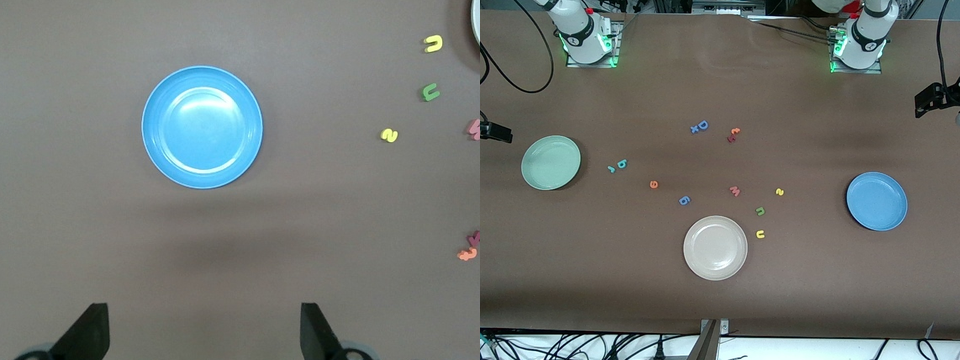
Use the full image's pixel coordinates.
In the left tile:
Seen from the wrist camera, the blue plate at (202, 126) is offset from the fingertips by 1.1 inches left.
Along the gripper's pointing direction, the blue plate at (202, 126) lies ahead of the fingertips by 15.5 inches.
